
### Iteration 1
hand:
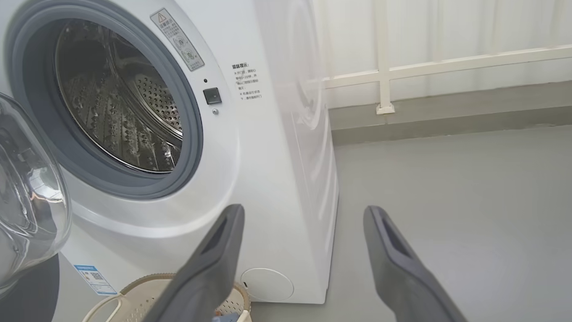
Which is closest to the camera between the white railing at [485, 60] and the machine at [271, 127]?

the machine

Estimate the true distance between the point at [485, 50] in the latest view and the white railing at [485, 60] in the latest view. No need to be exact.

0.05 metres

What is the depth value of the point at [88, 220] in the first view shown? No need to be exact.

0.59 metres


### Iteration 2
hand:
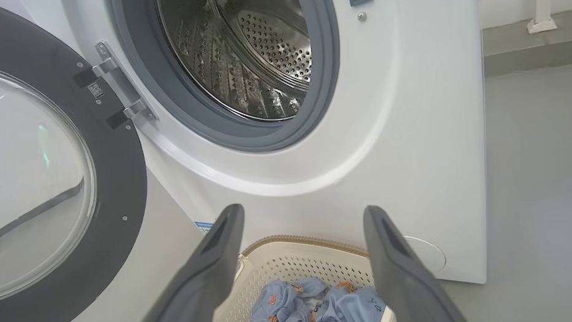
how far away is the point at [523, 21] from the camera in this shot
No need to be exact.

0.88 metres

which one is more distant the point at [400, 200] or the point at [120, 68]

the point at [120, 68]

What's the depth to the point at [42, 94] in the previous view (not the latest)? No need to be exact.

0.52 metres


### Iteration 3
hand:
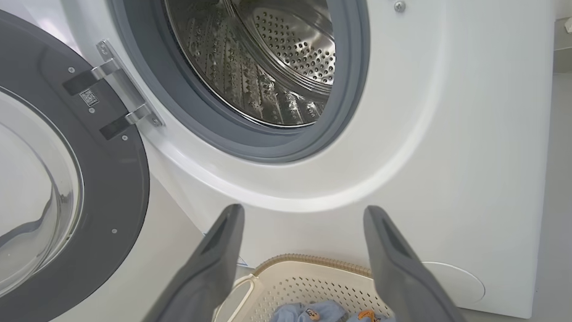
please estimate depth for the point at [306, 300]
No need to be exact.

0.52 metres

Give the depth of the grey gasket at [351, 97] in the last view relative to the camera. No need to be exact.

0.31 metres

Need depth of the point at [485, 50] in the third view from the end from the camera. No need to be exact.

1.03 metres

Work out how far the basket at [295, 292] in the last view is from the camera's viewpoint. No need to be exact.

0.52 metres

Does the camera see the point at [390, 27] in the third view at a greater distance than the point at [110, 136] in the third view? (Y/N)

N

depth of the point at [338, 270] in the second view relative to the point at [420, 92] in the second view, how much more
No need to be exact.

0.20 metres

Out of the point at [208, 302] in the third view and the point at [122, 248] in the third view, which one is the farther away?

the point at [122, 248] in the third view

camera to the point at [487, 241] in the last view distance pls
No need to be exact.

0.32 metres

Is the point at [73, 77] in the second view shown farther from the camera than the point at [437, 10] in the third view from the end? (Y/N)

N

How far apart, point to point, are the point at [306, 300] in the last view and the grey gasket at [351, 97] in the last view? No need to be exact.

0.37 metres

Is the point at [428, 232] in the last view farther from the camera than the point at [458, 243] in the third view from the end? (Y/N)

N

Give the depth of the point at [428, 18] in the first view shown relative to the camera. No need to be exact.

1.02 metres

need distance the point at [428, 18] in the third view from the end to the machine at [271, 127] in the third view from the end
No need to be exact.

0.90 metres

